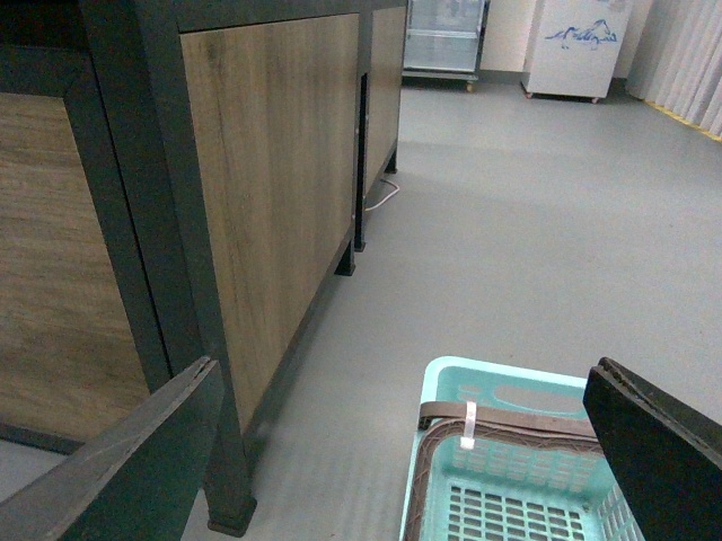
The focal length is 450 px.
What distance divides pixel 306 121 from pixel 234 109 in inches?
10.21

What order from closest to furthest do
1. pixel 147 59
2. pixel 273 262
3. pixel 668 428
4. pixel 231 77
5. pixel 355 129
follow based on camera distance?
pixel 668 428, pixel 147 59, pixel 231 77, pixel 273 262, pixel 355 129

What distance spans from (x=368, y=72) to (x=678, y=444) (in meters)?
1.02

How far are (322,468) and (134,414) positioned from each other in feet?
2.14

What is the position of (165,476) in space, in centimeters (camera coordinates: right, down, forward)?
(-3.3, 3.4, 7.6)

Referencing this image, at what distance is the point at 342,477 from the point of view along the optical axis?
662 millimetres

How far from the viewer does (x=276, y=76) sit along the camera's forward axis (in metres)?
0.50

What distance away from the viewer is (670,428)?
0.07 metres

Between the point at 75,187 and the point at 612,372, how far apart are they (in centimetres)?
38.5

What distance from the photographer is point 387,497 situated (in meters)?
0.64

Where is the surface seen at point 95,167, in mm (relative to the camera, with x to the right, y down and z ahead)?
(-187, -77, 315)

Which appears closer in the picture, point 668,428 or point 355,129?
point 668,428

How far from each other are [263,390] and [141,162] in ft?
1.25

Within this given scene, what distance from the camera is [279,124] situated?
1.726ft

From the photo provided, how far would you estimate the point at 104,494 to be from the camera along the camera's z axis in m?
0.06

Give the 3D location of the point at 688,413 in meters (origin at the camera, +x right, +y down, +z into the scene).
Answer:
(0.057, 0.024, 0.078)

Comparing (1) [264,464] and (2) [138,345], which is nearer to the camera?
(2) [138,345]

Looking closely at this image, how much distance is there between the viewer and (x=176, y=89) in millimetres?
297

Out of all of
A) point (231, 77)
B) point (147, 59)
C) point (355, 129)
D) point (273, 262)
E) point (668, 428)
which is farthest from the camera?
point (355, 129)

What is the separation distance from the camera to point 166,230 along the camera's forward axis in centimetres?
32.7

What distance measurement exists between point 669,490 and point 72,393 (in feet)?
1.97

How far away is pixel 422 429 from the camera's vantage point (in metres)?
0.51

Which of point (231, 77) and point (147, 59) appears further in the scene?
point (231, 77)
